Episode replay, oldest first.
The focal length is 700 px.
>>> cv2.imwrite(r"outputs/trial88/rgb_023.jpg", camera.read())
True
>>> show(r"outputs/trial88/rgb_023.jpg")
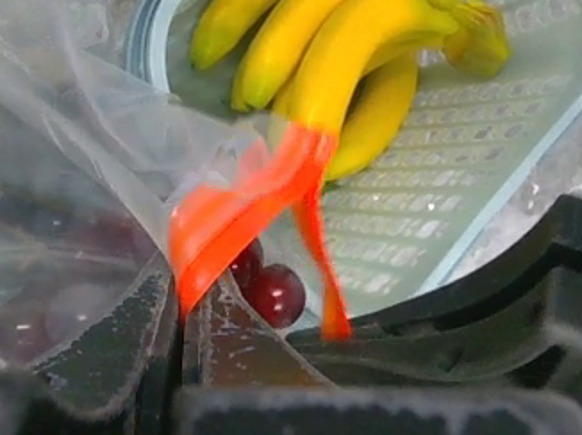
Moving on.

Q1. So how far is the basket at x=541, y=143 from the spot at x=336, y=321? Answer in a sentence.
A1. The 3D distance between the basket at x=541, y=143 and the spot at x=336, y=321 comes to 215 millimeters.

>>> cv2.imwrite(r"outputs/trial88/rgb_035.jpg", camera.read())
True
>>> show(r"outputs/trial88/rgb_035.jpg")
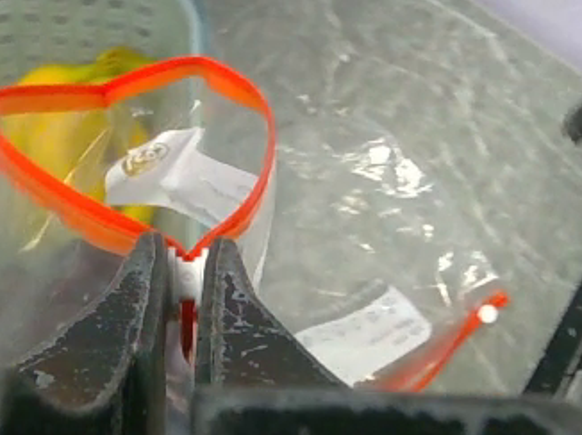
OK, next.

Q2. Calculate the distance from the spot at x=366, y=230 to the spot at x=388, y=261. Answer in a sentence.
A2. As the crow flies, the spot at x=366, y=230 to the spot at x=388, y=261 is 34 millimeters.

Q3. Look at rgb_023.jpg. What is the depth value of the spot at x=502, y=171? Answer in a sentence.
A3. The spot at x=502, y=171 appears at a camera distance of 396 millimeters.

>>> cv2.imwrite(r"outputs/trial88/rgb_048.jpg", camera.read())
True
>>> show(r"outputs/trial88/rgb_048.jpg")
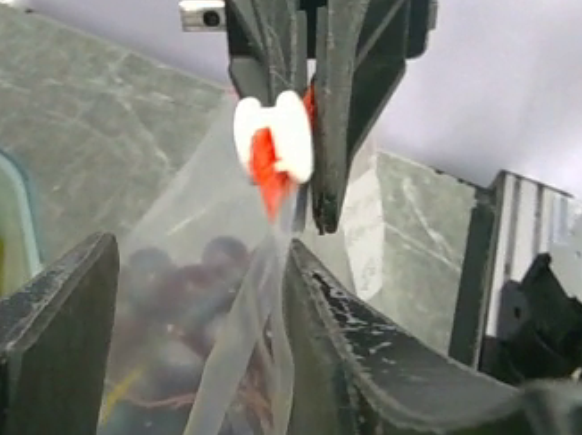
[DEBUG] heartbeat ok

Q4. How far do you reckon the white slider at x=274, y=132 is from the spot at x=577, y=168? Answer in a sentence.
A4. In the real scene, the white slider at x=274, y=132 and the spot at x=577, y=168 are separated by 833 millimeters, point to point.

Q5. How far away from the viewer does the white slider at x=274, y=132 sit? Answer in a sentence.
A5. Along the camera's viewing axis, the white slider at x=274, y=132 is 147 millimeters out.

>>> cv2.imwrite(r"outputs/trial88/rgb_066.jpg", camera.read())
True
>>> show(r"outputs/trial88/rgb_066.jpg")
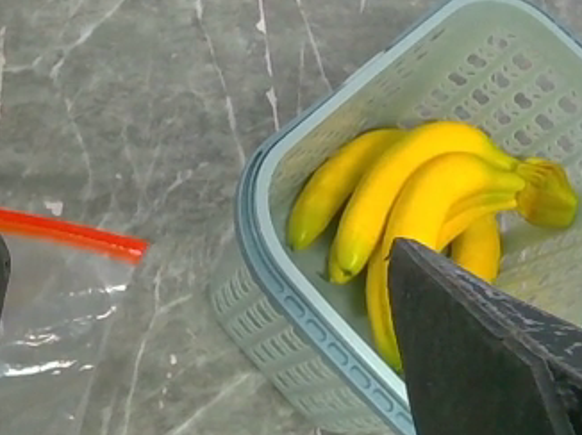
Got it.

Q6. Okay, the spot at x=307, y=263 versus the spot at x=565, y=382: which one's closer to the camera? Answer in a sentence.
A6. Between the spot at x=565, y=382 and the spot at x=307, y=263, the nearer to the camera turns out to be the spot at x=565, y=382.

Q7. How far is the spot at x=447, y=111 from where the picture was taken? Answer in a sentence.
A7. Looking through the camera, the spot at x=447, y=111 is about 568 millimeters away.

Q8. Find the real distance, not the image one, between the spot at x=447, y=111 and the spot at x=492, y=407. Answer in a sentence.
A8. The vector from the spot at x=447, y=111 to the spot at x=492, y=407 has a length of 485 millimeters.

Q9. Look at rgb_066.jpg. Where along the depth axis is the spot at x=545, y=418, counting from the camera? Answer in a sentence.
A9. The spot at x=545, y=418 lies at roughly 90 millimeters from the camera.

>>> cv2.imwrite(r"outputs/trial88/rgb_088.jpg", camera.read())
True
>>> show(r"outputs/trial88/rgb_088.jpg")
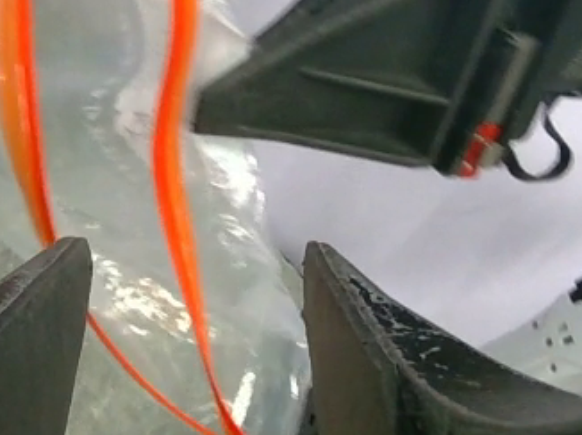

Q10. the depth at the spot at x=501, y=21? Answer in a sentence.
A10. The spot at x=501, y=21 has a depth from the camera of 211 millimeters.

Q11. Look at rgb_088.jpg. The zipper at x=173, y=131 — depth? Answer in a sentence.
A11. The camera sees the zipper at x=173, y=131 at a depth of 208 millimeters.

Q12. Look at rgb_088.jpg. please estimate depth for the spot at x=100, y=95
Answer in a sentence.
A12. The spot at x=100, y=95 sits 209 millimeters from the camera.

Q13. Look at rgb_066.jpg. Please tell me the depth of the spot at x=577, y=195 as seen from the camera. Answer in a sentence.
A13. Relative to the camera, the spot at x=577, y=195 sits at a depth of 530 millimeters.

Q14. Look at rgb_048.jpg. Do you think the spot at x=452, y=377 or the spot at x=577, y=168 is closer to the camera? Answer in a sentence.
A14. Depth-wise, of the spot at x=452, y=377 and the spot at x=577, y=168, the nearer is the spot at x=452, y=377.

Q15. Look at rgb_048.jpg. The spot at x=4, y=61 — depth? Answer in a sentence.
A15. The z-distance from the camera to the spot at x=4, y=61 is 835 millimeters.

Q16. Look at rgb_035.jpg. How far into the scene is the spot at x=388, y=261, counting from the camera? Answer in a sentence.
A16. The camera's distance to the spot at x=388, y=261 comes out to 652 millimeters.

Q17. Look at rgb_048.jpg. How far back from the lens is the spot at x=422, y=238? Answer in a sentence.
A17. Looking through the camera, the spot at x=422, y=238 is about 814 millimeters away.

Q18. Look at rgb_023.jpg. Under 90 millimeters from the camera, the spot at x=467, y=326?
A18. nope

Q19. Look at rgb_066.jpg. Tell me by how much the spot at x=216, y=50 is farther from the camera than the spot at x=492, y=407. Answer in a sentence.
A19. Compared with the spot at x=492, y=407, the spot at x=216, y=50 is farther from the lens by 482 millimeters.

